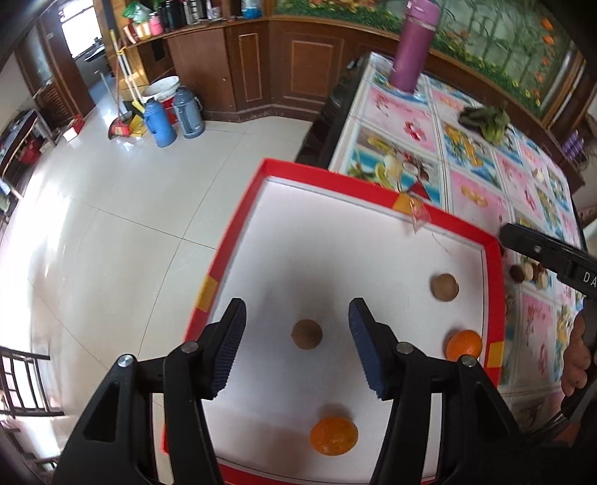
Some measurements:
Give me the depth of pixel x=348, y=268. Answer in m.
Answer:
Somewhere near 0.184 m.
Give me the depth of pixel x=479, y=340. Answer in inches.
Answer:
Its depth is about 5.3 in.
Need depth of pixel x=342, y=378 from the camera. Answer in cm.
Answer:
Depth: 14.8 cm.
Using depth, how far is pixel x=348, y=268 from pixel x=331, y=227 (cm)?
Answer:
3.9 cm
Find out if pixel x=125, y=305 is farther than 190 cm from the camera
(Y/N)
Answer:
N
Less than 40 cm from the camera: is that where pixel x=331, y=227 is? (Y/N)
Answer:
Y
